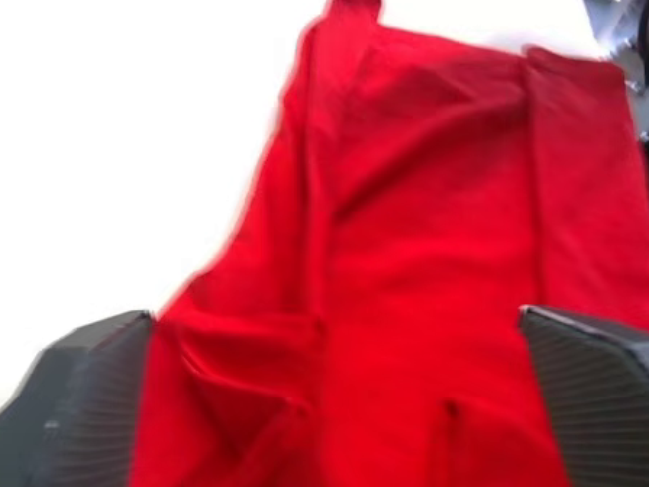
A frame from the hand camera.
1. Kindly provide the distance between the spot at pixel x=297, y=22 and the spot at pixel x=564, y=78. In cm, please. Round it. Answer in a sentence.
As the crow flies, the spot at pixel x=297, y=22 to the spot at pixel x=564, y=78 is 18 cm.
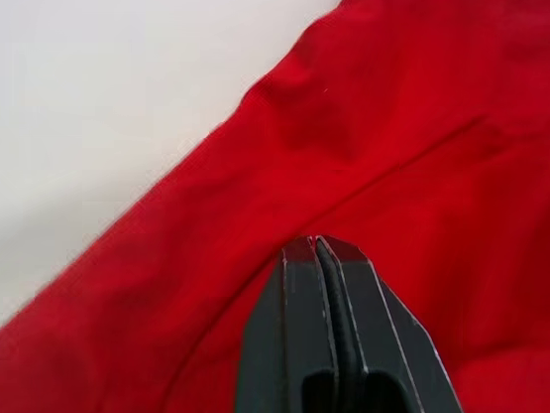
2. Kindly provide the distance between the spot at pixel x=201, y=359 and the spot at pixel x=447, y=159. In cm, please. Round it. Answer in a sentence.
As the crow flies, the spot at pixel x=201, y=359 to the spot at pixel x=447, y=159 is 9 cm.
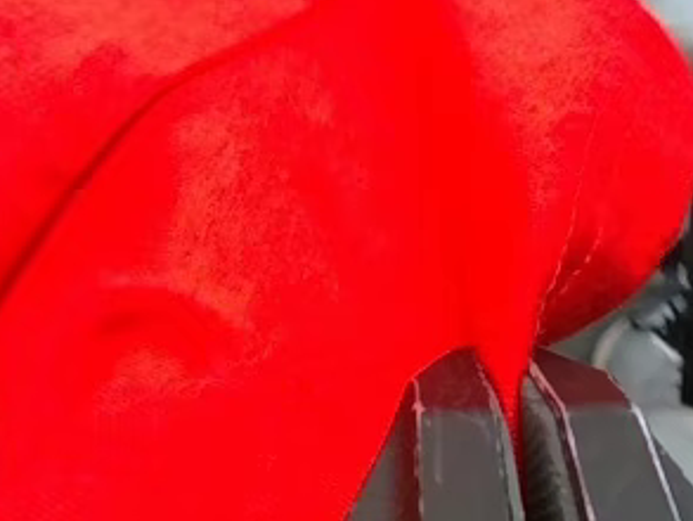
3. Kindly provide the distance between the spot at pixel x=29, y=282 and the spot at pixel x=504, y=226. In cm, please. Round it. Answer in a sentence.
As the crow flies, the spot at pixel x=29, y=282 to the spot at pixel x=504, y=226 is 6 cm.
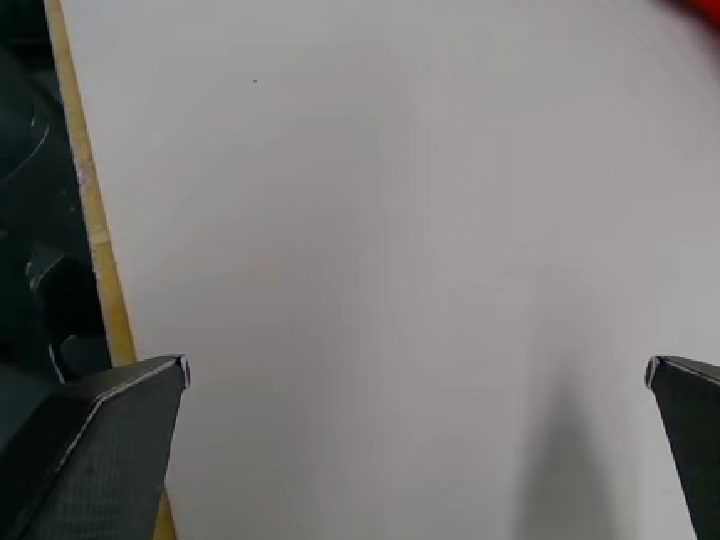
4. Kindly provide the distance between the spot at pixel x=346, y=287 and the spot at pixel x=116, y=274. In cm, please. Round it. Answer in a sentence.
As the crow flies, the spot at pixel x=346, y=287 to the spot at pixel x=116, y=274 is 5 cm.
